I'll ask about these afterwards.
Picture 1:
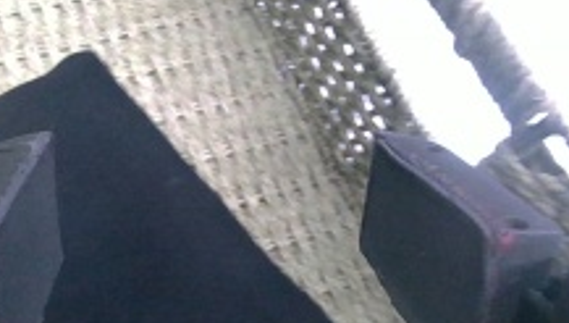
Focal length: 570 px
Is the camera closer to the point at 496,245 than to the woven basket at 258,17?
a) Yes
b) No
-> a) Yes
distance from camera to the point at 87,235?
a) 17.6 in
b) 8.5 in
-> b) 8.5 in
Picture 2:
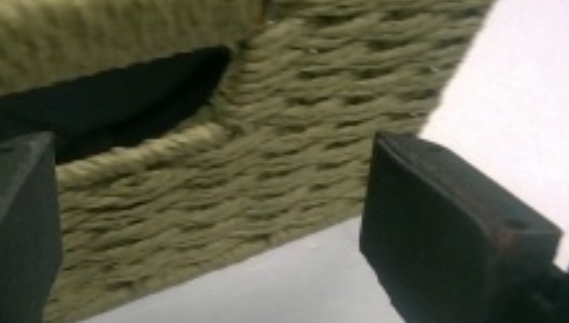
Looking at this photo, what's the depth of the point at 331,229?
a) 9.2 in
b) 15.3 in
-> a) 9.2 in
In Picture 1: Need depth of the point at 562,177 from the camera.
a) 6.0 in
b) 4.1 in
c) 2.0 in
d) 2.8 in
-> a) 6.0 in
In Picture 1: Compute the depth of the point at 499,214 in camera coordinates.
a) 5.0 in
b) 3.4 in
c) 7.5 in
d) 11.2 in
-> b) 3.4 in
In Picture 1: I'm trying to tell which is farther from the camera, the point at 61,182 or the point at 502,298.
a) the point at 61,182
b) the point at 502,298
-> a) the point at 61,182
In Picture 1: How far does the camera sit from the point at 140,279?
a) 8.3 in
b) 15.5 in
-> a) 8.3 in
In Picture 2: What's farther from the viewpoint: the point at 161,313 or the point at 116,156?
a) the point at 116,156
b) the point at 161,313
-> b) the point at 161,313
